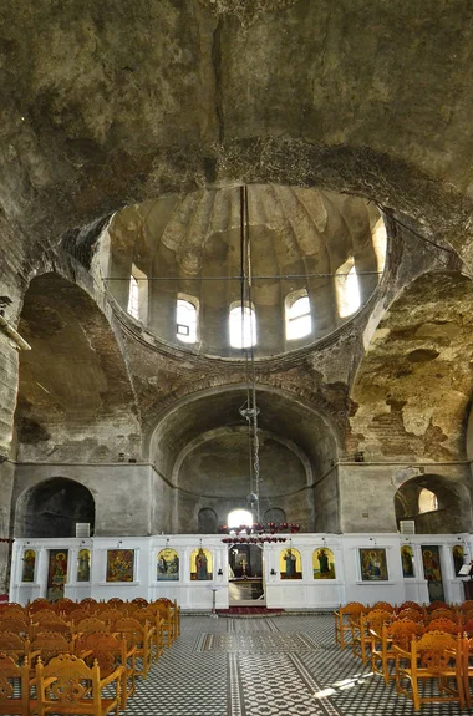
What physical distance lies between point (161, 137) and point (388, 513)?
48.2 ft

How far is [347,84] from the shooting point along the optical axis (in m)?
7.17

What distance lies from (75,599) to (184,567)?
3.45 meters

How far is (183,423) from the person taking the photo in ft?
70.2

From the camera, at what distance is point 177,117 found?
7.64 metres

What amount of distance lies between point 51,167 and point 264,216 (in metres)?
15.0

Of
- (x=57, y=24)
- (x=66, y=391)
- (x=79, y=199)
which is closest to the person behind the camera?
(x=57, y=24)

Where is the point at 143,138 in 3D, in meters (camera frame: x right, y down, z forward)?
(-1.25, -2.95, 7.84)

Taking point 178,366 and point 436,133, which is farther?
point 178,366

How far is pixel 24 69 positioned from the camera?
6575 millimetres

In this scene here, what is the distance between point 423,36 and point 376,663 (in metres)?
9.19

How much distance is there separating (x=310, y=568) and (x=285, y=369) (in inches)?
256

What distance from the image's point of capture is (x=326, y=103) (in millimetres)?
7455

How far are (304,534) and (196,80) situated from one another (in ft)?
49.4

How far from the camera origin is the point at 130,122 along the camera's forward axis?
7596 mm

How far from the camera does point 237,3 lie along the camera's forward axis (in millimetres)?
6339

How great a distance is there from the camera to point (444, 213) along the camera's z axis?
795cm

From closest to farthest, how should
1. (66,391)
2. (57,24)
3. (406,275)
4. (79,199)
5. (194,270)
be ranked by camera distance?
1. (57,24)
2. (79,199)
3. (406,275)
4. (66,391)
5. (194,270)

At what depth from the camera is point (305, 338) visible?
67.8ft

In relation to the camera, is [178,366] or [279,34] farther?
[178,366]

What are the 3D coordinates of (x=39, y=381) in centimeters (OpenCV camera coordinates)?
(-585, 70, 1726)

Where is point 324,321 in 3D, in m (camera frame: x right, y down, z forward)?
(3.06, -1.26, 20.27)

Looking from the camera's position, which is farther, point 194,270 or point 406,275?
point 194,270
